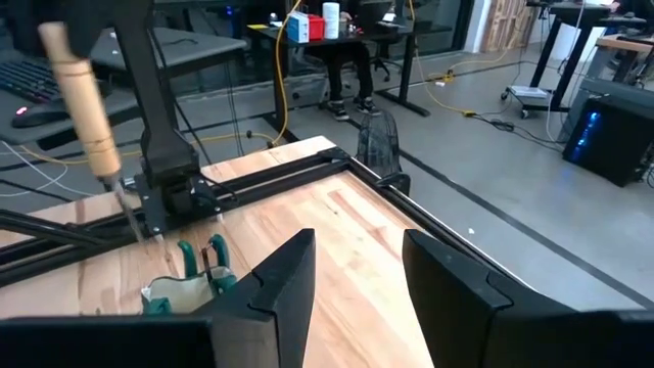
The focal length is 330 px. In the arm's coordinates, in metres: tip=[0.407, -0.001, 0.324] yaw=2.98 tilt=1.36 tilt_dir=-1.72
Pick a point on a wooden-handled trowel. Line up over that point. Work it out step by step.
Wooden-handled trowel: at (88, 112)
Where the gripper would land: below the picture
Gap right in the picture ≈ -0.166 m
Gap up in the picture ≈ 0.116 m
Picture right, in the arm's axes = (cos(yaw), sin(yaw)) = (cos(2.98), sin(2.98)) = (-0.987, 0.161)
Picture up, in the arm's axes = (-sin(yaw), cos(yaw)) = (-0.161, -0.987)
Move = gap right × picture right + gap up × picture up = -0.166 × (-0.987, 0.161) + 0.116 × (-0.161, -0.987) = (0.145, -0.141) m
New position = tip + move = (0.407, -0.001) + (0.145, -0.141) = (0.552, -0.142) m
Length of the move = √(0.145² + (-0.141)²) = 0.202 m
Lined up already (within 0.02 m)? 0.202 ≥ 0.02, so no
